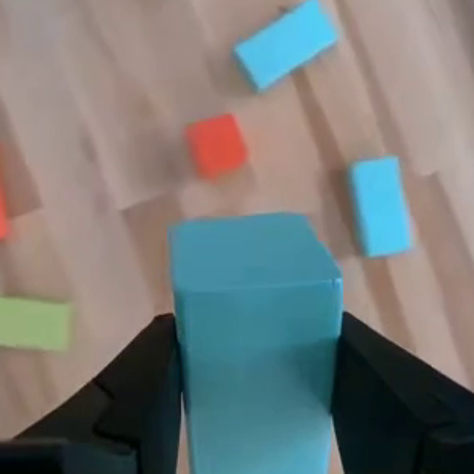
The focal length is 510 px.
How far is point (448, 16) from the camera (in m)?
0.335
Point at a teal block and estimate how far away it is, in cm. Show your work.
Pixel: (254, 359)
Endpoints: (183, 371), (336, 359)
Size in the image = √((336 - 183)² + (371 - 359)²) = 153 px
Actual size ≈ 2.8 cm
Distance from the camera = focal length × actual size / size in the image = 510 × 2.8 / 153 = 9.3 cm
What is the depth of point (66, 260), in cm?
32.6
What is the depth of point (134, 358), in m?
0.083
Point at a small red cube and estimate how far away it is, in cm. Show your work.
Pixel: (219, 145)
Endpoints: (207, 118), (226, 175)
Size in the image = √((226 - 207)² + (175 - 118)²) = 60 px
Actual size ≈ 3.5 cm
Distance from the camera = focal length × actual size / size in the image = 510 × 3.5 / 60 = 29.8 cm
